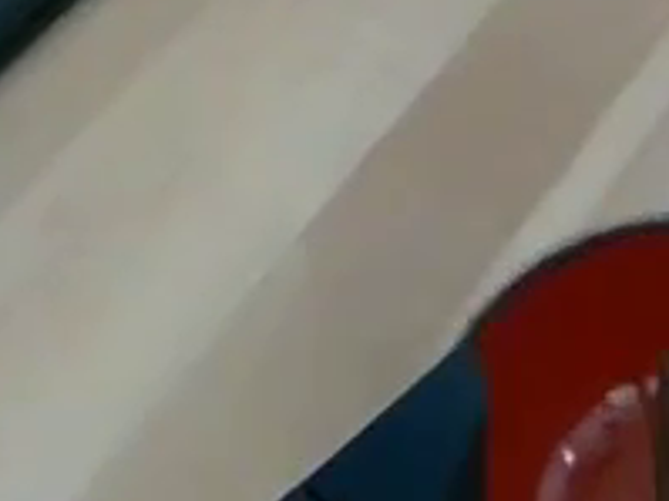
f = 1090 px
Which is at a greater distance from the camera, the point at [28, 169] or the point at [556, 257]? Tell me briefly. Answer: The farther one is the point at [28, 169].
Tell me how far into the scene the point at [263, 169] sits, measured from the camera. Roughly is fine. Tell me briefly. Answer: Somewhere near 31 centimeters.
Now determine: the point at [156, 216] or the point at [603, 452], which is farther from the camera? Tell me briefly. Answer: The point at [156, 216].
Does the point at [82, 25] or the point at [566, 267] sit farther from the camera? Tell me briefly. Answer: The point at [82, 25].
